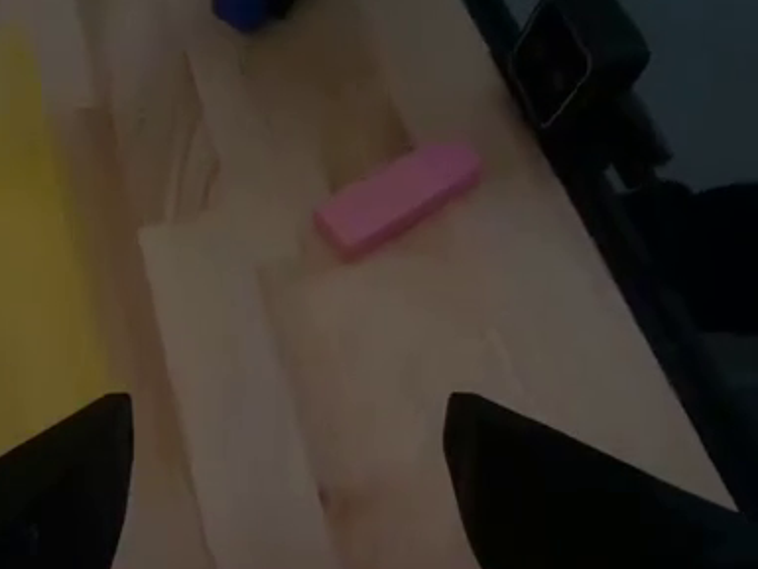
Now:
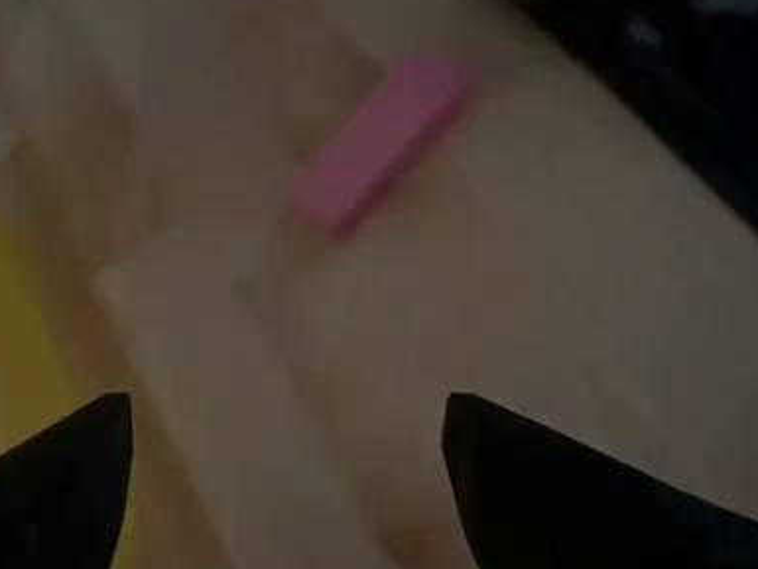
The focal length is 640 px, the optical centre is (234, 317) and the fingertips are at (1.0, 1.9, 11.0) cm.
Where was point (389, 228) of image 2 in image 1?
[388, 265]
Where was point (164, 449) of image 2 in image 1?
[164, 388]
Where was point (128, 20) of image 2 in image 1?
[219, 36]
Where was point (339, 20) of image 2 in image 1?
[391, 93]
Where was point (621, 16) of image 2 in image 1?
[602, 163]
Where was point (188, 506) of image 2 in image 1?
[173, 440]
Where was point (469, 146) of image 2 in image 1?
[464, 223]
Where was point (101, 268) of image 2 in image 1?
[147, 225]
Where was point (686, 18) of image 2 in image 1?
[647, 179]
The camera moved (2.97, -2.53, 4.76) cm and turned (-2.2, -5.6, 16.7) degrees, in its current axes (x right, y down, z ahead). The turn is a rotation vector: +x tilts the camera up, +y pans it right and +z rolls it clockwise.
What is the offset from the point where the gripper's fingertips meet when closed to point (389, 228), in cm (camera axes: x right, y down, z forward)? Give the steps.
In image 1: (388, 265)
Lens distortion: small
With the camera's turn undone = (388, 265) rotated by (2.2, 5.6, -16.7) degrees = (430, 186)
Shift in y = 186 − 228 = -42 px
Pixels from centre = 186 − 317 = -131 px
Depth = (focal length × move down − pixels from centre × move ahead) / shift = (640 × (-2.53) − (-131) × 4.76) / (-42) = (-1619.2 − (-623.56)) / (-42) = -995.64 / (-42) = 23.7 cm
Right of the camera = (x − centre x) × depth / focal length = (389 − 234) × 23.7 / 640 = 5.7 cm
Down from the camera = (y − centre y) × depth / focal length = (228 − 317) × 23.7 / 640 = -3.3 cm
From the fingertips = (right, down, depth) − fingertips = (5.7, -3.3, 23.7) − (1.0, 1.9, 11.0) = (4.7, -5.2, 12.7) cm
Between the fingers? no
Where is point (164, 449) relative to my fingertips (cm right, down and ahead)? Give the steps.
In image 1: (164, 388)
Lens distortion: small
With the camera's turn undone = (164, 388) rotated by (2.2, 5.6, -16.7) degrees = (246, 371)
Shift in x = 246 − 164 = 82 px
Pixels from centre = 246 − 234 = 12 px
Depth = (focal length × move right − pixels from centre × move ahead) / shift = (640 × 2.97 − 12 × 4.76) / 82 = (1900.8 − 57.12) / 82 = 1843.68 / 82 = 22.5 cm
Right of the camera = (x − centre x) × depth / focal length = (164 − 234) × 22.5 / 640 = -2.5 cm
Down from the camera = (y − centre y) × depth / focal length = (449 − 317) × 22.5 / 640 = 4.6 cm
From the fingertips = (right, down, depth) − fingertips = (-2.5, 4.6, 22.5) − (1.0, 1.9, 11.0) = (-3.5, 2.7, 11.5) cm
Between the fingers? no
